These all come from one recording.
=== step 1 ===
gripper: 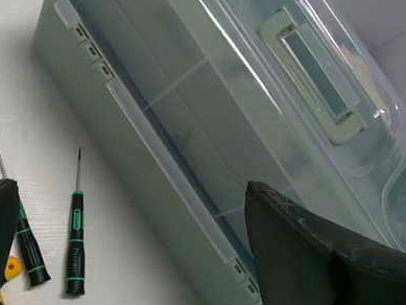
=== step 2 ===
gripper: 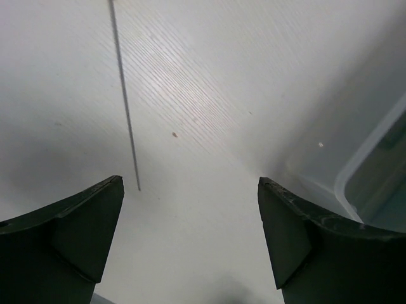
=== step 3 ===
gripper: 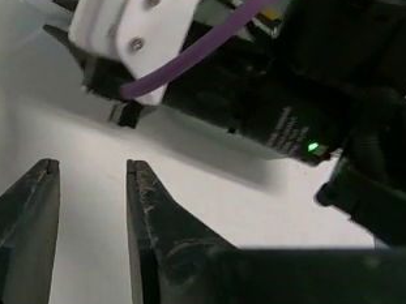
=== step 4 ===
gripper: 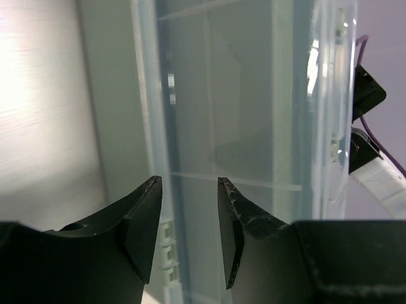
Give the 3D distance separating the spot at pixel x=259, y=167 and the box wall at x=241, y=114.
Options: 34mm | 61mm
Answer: 34mm
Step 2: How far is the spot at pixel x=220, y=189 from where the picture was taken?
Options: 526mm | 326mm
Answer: 326mm
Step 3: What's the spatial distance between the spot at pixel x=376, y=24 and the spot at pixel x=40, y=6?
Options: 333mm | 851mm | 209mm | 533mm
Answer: 209mm
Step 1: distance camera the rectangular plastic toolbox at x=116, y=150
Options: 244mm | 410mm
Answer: 410mm
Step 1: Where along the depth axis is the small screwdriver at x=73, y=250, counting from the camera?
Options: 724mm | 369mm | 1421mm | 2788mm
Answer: 369mm
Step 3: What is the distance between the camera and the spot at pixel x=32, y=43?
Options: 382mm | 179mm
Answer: 382mm
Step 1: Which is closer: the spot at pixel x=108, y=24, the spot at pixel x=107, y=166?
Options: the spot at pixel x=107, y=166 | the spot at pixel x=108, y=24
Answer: the spot at pixel x=108, y=24
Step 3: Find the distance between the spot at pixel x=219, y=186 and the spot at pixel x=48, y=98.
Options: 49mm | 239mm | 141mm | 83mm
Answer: 239mm
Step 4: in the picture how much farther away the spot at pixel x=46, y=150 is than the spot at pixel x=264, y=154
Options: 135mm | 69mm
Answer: 69mm
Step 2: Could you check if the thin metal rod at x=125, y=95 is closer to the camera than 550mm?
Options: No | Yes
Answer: Yes
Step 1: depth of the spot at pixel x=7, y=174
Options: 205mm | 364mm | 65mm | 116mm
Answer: 364mm
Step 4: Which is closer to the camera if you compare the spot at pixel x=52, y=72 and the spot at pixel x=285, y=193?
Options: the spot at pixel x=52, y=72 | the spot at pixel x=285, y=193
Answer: the spot at pixel x=285, y=193
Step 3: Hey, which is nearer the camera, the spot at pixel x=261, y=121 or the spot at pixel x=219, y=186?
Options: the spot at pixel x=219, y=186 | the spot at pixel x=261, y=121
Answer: the spot at pixel x=261, y=121
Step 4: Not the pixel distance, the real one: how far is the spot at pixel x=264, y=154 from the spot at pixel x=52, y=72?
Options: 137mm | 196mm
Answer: 196mm
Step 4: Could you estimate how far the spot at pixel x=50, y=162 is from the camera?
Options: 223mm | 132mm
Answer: 223mm
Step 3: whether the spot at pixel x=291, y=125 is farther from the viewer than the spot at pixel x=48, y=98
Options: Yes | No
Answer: No
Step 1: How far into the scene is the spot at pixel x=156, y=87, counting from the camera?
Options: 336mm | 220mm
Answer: 336mm
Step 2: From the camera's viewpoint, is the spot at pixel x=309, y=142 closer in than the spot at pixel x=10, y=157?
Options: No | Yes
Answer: No
